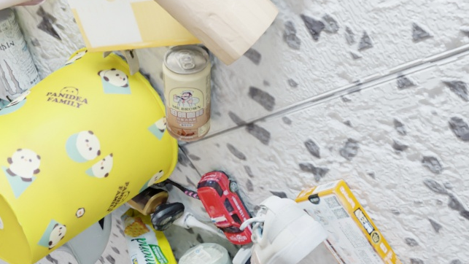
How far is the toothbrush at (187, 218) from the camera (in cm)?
108.0
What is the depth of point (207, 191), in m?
1.007
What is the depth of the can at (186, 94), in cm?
83.4
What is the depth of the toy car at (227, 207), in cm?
95.6
